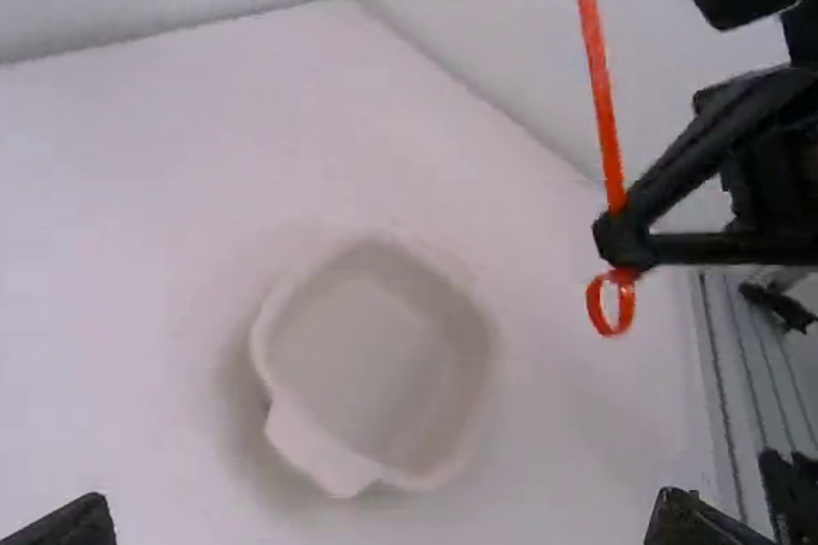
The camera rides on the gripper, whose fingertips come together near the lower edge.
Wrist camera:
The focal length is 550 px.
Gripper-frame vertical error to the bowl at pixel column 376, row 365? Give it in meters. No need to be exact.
Down: 0.12 m.
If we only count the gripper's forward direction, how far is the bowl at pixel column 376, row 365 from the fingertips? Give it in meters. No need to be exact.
0.26 m.
